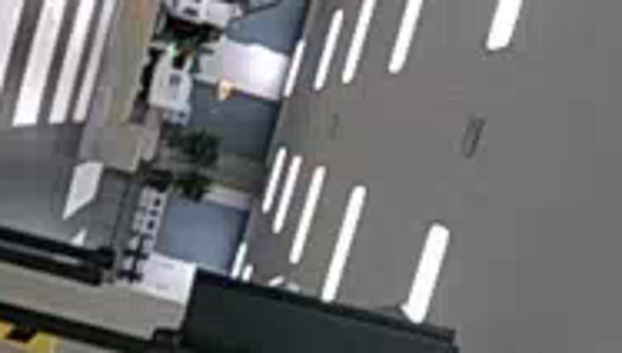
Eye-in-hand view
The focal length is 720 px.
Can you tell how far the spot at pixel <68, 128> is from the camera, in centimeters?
542.0cm

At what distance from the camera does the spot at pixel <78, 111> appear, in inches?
220.9in

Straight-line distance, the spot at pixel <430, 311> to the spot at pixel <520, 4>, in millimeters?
1830mm

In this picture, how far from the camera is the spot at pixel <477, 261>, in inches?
152.2in

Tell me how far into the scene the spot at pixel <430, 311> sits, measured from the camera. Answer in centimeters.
426.5cm

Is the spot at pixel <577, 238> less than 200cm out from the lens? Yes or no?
no

